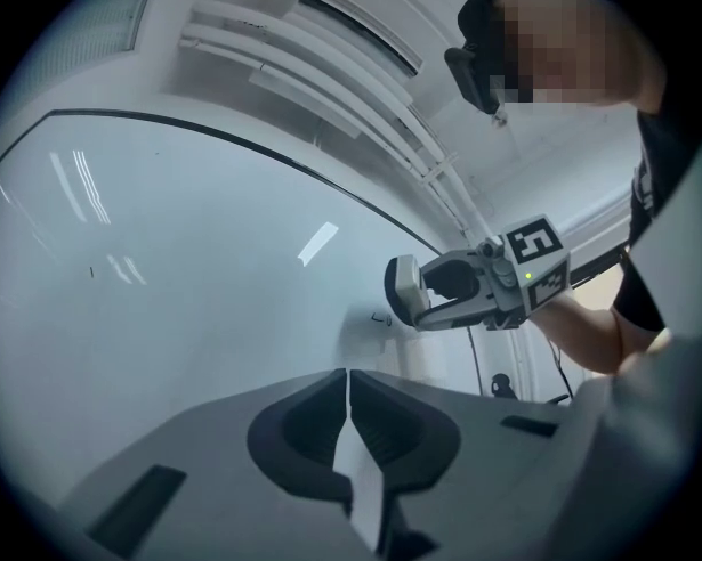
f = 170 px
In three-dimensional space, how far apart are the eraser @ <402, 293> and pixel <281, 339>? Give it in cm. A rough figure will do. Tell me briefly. As the crow flies, the eraser @ <402, 293> to pixel <281, 339> is 14 cm.
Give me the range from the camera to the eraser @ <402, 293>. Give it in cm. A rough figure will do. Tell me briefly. In camera coordinates, the eraser @ <402, 293> has a depth of 18 cm.
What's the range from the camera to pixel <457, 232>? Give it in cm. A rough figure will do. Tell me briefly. The depth of pixel <457, 232> is 217 cm.
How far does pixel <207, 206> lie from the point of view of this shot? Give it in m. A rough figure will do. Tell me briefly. The distance from the camera to pixel <207, 206> is 0.16 m.
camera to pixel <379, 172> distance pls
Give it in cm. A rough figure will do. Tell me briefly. The distance between the lens and pixel <379, 172> is 156 cm.
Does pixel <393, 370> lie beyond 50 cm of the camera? no
